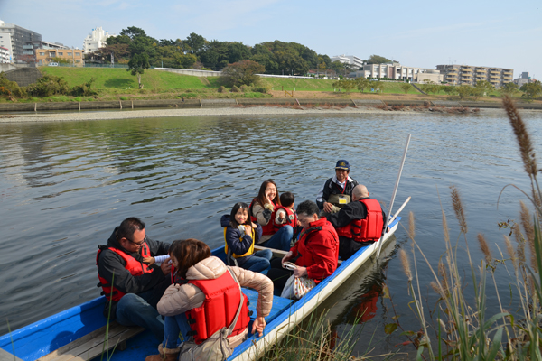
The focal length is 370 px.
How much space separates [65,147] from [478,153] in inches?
964

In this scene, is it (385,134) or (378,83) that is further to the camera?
(378,83)

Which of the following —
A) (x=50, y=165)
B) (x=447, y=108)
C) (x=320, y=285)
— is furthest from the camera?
(x=447, y=108)

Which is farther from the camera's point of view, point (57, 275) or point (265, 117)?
point (265, 117)

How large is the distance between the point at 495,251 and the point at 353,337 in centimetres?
482

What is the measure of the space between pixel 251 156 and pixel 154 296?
1489 cm

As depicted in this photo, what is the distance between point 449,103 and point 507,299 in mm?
69562

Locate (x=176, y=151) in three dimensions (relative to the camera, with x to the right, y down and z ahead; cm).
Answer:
(-540, -168, 2112)

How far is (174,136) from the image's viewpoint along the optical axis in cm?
2686

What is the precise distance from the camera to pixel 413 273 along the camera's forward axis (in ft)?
24.0

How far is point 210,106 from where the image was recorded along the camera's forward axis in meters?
55.4

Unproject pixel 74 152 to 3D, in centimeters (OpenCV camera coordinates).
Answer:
(-1106, -160, 2077)

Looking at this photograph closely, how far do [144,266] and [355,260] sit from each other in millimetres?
3709

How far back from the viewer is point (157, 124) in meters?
34.3

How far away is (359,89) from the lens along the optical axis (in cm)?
7925

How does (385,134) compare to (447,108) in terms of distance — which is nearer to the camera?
(385,134)

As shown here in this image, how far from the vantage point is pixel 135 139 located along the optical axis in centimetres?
2566

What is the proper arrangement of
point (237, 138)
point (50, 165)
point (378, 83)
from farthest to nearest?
point (378, 83)
point (237, 138)
point (50, 165)

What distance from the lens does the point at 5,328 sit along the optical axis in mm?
5758

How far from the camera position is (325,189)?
902 centimetres

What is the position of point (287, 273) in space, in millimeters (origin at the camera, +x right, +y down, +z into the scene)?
(277, 1535, 6117)

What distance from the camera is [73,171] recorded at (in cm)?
1602

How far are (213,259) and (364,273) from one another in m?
4.73
